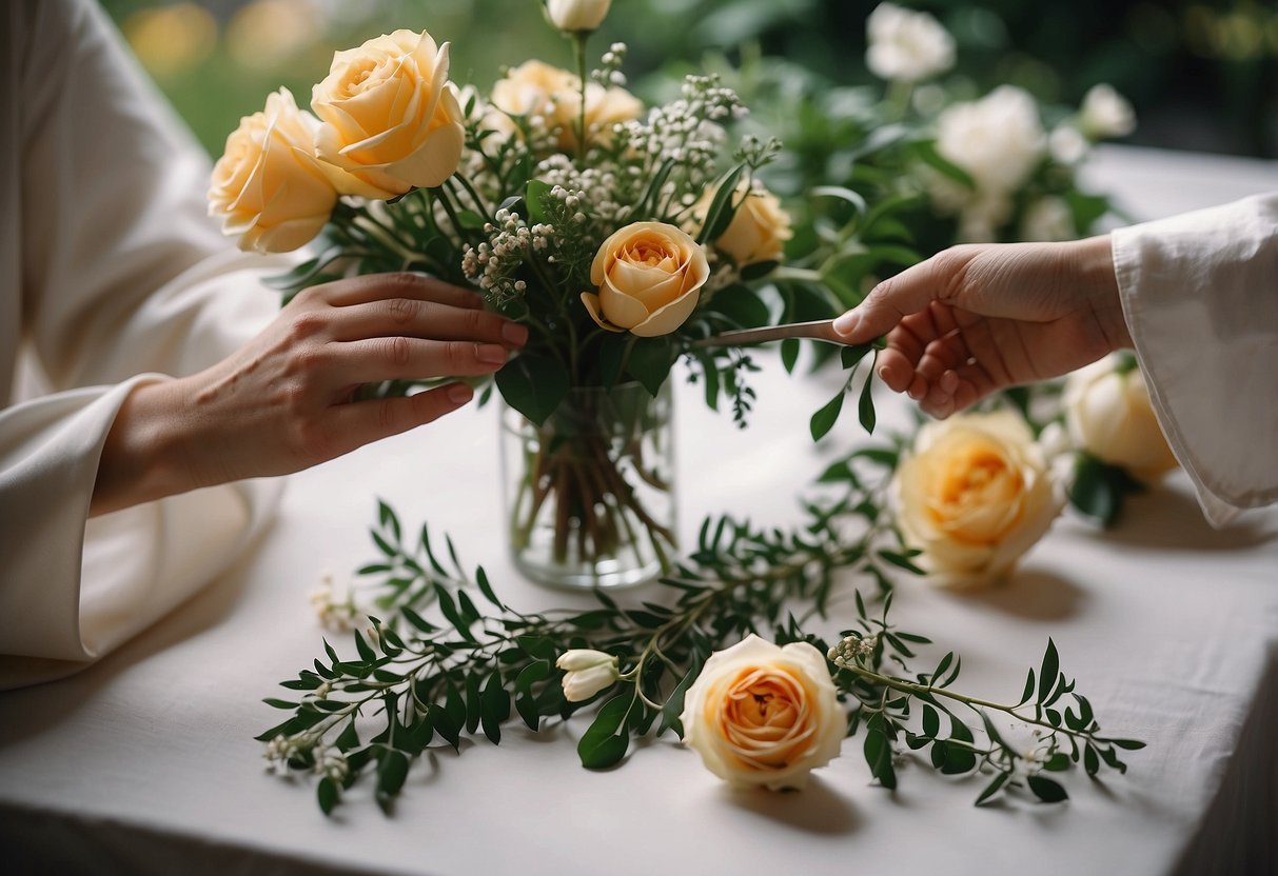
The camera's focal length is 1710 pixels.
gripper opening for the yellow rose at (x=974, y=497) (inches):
3.2
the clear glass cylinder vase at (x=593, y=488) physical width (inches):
3.4
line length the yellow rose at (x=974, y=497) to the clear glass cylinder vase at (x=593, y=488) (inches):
7.5
